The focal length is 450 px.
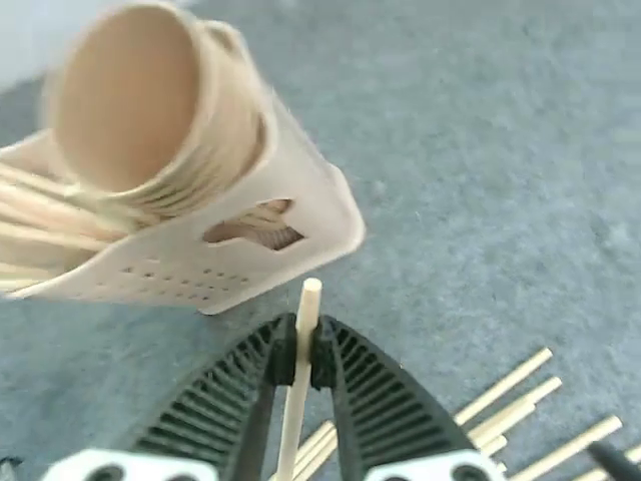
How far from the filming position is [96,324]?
1.207 feet

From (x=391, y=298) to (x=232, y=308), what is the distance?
0.389 feet

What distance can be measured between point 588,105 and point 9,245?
341 millimetres

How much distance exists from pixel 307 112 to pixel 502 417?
0.825ft

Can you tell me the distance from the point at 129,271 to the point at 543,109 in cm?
27.2

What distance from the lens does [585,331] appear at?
0.881ft

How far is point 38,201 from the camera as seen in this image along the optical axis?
0.732ft

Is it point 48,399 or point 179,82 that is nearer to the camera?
point 179,82

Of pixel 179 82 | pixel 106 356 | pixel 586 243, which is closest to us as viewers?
pixel 179 82

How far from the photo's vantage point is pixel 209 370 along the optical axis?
0.329 ft

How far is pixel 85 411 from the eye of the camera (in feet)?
1.160

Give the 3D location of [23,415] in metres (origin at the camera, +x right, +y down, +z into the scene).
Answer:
(-0.253, 0.143, 0.369)

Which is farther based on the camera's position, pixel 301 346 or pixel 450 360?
pixel 450 360

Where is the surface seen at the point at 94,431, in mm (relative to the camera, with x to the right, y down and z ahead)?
(-182, 146, 347)

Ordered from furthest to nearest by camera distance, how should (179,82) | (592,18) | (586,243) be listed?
(592,18) → (586,243) → (179,82)

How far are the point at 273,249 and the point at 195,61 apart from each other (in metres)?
0.115

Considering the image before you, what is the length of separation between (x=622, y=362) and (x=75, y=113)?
305 millimetres

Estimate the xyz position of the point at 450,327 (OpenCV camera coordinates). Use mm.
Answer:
(76, 55, 290)

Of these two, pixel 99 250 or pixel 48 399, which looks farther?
pixel 48 399

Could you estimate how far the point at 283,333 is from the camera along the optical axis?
0.119 m

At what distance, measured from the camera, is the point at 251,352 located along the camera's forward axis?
0.361 feet

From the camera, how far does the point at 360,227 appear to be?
0.318 metres

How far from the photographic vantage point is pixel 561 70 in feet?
0.997
